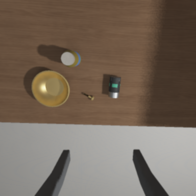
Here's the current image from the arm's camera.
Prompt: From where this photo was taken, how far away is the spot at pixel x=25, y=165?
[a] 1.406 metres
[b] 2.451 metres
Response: a

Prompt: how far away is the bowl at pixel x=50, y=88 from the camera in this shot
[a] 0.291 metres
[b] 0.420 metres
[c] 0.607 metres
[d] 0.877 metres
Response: b

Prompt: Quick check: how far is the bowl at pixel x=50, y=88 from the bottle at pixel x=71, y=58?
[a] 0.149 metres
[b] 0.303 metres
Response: a

